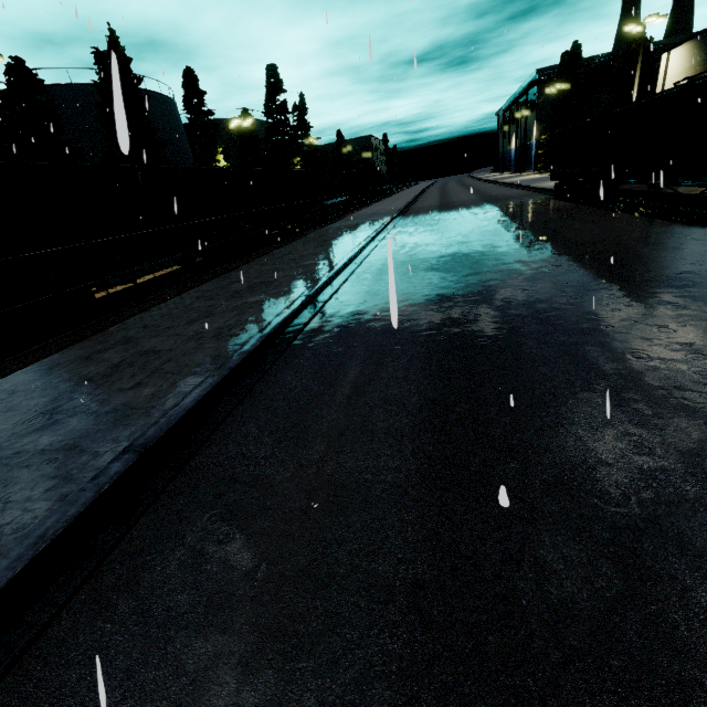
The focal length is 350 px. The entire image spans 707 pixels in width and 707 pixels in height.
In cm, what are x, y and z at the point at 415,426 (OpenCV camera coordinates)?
(73, 86, 415)

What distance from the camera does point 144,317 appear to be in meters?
10.0

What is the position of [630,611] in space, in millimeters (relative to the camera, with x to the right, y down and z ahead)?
(1719, 1602, 2195)

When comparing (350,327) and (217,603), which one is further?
(350,327)

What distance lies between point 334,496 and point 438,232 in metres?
16.6

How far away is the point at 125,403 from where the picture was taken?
529 cm

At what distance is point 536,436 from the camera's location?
3691mm

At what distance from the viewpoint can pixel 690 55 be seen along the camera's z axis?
2355 cm

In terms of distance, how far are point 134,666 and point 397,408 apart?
10.8ft

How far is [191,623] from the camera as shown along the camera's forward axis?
254 cm

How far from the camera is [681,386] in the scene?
13.3 ft

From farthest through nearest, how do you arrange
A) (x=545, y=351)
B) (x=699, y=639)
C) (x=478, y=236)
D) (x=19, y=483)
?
(x=478, y=236)
(x=545, y=351)
(x=19, y=483)
(x=699, y=639)

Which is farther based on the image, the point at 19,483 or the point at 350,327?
the point at 350,327

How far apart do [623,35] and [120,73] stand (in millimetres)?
81024

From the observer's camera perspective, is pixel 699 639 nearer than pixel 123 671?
Yes

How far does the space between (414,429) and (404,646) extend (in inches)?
85.1

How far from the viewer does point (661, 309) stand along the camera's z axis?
5918 millimetres

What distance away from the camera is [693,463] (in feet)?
10.2

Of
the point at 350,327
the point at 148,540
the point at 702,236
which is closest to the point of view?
the point at 148,540

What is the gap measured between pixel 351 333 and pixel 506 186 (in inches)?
1733

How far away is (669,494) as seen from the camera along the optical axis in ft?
9.41

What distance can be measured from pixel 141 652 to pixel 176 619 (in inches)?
9.7

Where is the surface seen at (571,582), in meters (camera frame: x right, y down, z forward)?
(1.48, 1.55, 2.39)
